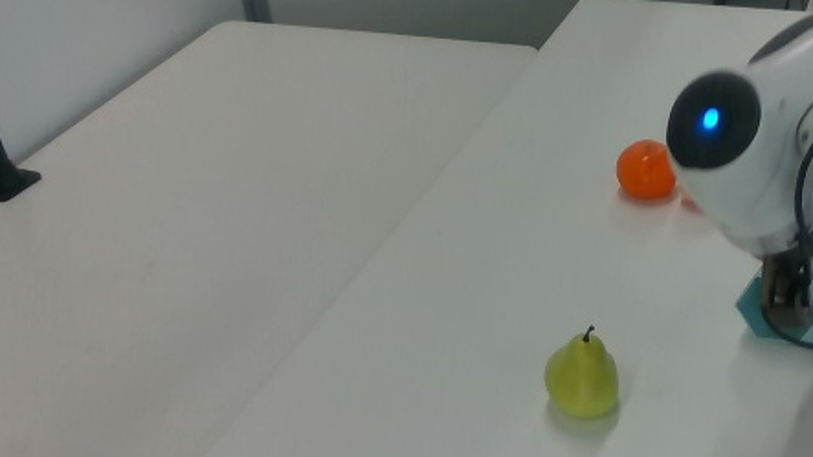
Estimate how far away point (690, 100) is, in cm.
76.4
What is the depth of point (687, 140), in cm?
76.1
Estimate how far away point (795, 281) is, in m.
0.991
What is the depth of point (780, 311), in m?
0.975
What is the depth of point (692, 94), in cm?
76.5
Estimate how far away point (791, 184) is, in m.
0.806
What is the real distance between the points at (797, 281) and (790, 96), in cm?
27.7
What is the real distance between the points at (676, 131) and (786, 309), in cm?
25.9
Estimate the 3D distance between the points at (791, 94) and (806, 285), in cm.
27.6
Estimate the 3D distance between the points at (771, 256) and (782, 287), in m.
0.047
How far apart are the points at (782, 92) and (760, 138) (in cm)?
3.6
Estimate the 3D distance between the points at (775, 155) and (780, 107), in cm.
3.3
